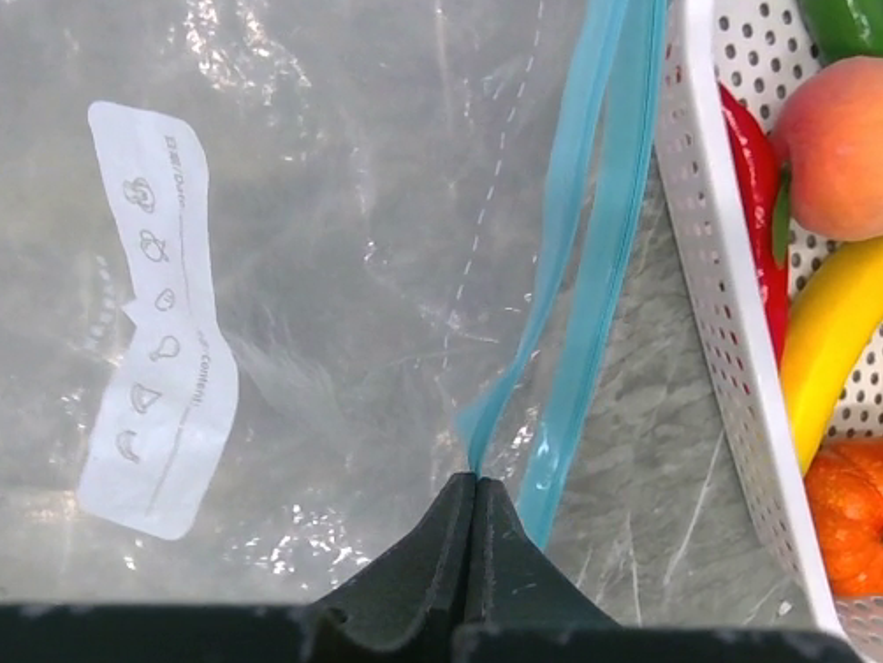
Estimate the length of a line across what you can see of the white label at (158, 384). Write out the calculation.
Actual size: about 17.0 cm
Opposite edges: (154, 535), (166, 116)
Size in the image = sqrt((166 - 154)^2 + (535 - 116)^2) = 419 px
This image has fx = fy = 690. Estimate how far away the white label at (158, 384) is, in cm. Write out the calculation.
Depth = focal length * actual size / size in the image = 690 * 17.0 / 419 = 28.0 cm
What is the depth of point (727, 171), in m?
0.23
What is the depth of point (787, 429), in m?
0.26
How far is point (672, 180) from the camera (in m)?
0.29
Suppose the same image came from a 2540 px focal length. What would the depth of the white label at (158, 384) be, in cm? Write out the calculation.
Depth = focal length * actual size / size in the image = 2540 * 17.0 / 419 = 103.1 cm
